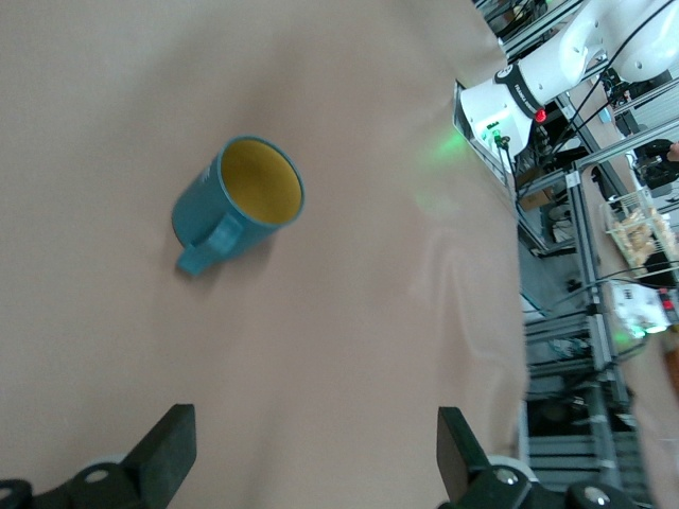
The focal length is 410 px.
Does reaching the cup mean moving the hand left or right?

left

